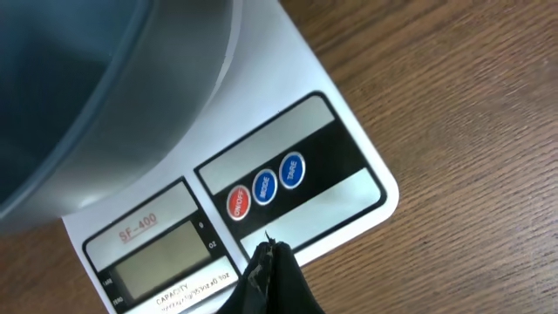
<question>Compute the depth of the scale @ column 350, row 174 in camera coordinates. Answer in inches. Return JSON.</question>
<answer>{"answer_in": 5}</answer>
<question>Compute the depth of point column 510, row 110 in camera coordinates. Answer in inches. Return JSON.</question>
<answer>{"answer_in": 5}</answer>
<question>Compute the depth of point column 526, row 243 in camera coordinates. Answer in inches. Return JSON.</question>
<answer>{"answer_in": 5}</answer>
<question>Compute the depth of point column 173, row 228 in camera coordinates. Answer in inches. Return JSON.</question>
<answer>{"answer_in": 5}</answer>
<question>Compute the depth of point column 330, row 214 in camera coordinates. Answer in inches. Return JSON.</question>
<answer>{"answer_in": 5}</answer>
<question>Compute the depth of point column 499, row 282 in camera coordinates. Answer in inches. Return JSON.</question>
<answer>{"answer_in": 5}</answer>
